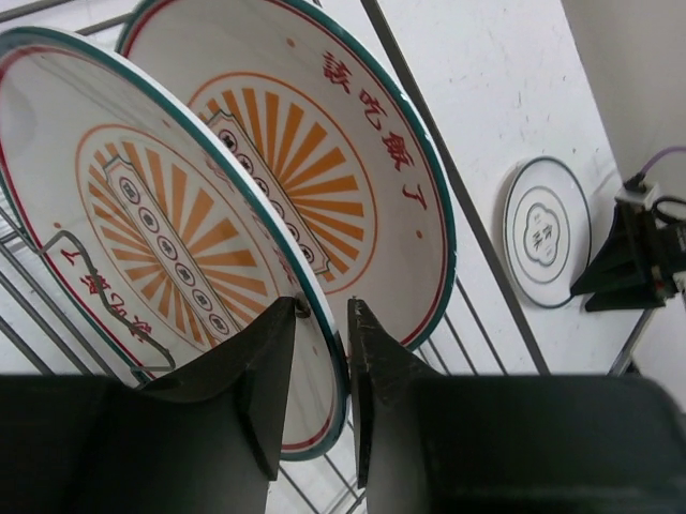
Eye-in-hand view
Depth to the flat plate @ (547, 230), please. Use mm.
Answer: 515 millimetres
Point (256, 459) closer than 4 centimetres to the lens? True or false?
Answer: false
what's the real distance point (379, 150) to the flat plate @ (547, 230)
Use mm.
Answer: 418 millimetres
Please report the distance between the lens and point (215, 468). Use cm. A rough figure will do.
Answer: 6 centimetres
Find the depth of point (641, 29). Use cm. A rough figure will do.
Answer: 57 centimetres
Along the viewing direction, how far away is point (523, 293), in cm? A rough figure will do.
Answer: 49 centimetres
